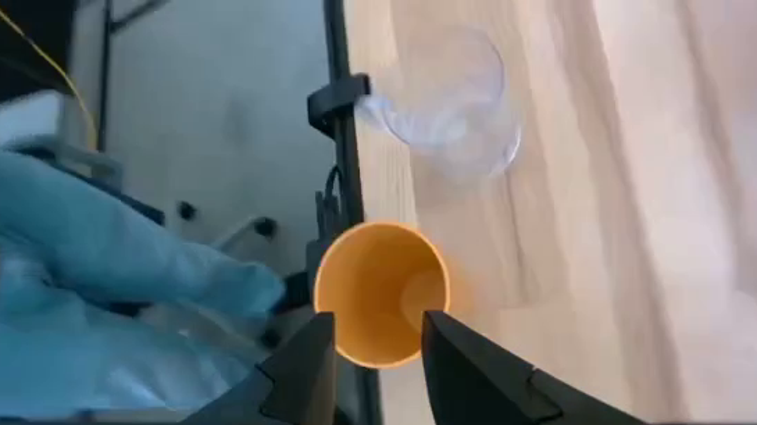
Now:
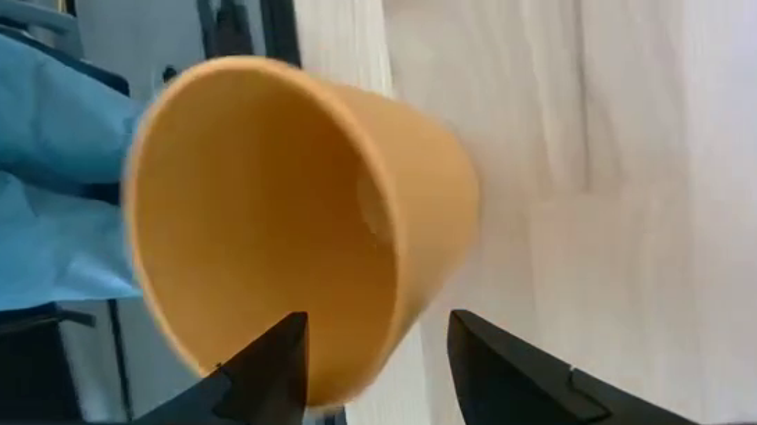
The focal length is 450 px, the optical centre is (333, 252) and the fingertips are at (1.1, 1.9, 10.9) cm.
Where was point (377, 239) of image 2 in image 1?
[413, 328]
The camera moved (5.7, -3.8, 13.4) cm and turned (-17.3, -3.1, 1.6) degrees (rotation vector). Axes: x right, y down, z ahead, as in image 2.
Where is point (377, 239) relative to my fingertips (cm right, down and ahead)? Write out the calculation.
In image 1: (413, 328)
Lens distortion: small
Corrected for the turn = (413, 328) rotated by (17.3, 3.1, -1.6) degrees = (438, 188)
Disparity in x = 438 - 377 = 61 px
Pixels from centre = 438 - 333 = 105 px
Depth = (focal length * move right - pixels from centre * move ahead) / disparity = (450 * 5.7 - 105 * 13.4) / 61 = (2565 - 1407) / 61 = 1158 / 61 = 19.0 cm
Right of the camera = (x - centre x) * depth / focal length = (377 - 333) * 19.0 / 450 = 1.9 cm
Down from the camera = (y - centre y) * depth / focal length = (239 - 252) * 19.0 / 450 = -0.5 cm
Offset = (right, down, depth) - fingertips = (1.9, -0.5, 19.0) - (1.1, 1.9, 10.9) = (0.8, -2.4, 8.1) cm
If I closed now, would that point be between the fingertips? no
